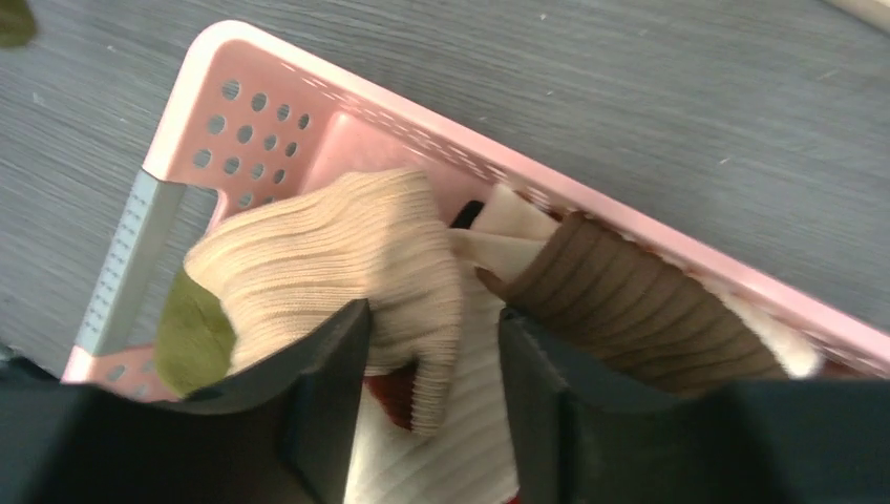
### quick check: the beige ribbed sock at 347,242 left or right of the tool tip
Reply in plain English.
Looks like left.

